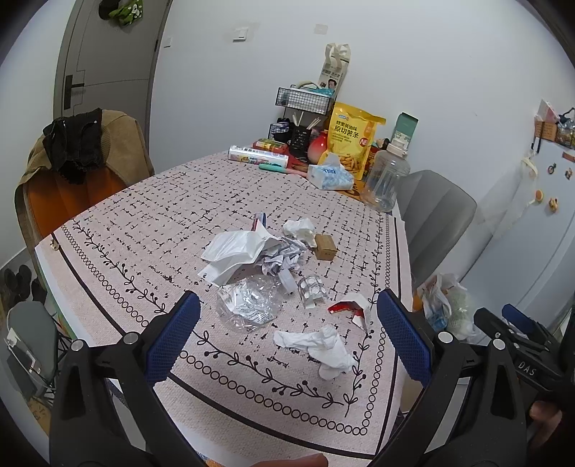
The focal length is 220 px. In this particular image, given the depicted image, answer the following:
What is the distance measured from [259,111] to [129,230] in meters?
1.050

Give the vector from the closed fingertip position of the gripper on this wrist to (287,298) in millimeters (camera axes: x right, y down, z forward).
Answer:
(1, 63, 178)

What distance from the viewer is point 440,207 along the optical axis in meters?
0.782

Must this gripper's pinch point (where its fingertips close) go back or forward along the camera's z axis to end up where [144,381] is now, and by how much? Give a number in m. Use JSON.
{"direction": "back", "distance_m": 0.086}

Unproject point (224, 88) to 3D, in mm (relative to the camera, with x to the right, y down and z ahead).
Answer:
(-382, -870, 1119)

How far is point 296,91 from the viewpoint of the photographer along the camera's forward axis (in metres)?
0.866

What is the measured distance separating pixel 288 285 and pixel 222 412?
0.177 metres

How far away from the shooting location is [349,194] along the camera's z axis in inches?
27.31

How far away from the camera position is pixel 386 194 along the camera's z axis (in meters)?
0.620

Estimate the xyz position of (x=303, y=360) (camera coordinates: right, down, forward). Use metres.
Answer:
(0.019, 0.157, 0.234)

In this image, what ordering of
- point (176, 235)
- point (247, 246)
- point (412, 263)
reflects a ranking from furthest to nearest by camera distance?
point (412, 263) → point (176, 235) → point (247, 246)

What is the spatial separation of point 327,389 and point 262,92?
4.254 ft

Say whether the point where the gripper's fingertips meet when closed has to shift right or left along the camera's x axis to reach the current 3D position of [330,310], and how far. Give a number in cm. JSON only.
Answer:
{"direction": "right", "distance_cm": 6.4}

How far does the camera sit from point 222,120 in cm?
122.7

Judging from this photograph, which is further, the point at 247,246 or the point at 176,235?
the point at 176,235

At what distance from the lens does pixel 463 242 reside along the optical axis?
979 mm

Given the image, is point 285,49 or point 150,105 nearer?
point 285,49

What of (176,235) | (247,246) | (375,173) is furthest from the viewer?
(375,173)

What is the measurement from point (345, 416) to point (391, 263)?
13.17 inches

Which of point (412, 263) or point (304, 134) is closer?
point (412, 263)

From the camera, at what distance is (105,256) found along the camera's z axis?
26.8cm

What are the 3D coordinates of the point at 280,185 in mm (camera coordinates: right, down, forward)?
(-19, -127, 618)

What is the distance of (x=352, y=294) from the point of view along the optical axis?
0.327 metres

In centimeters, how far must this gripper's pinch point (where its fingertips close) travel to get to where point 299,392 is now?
16.1

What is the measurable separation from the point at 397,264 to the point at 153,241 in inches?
19.19

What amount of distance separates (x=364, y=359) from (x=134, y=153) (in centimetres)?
80.8

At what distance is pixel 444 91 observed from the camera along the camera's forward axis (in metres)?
0.694
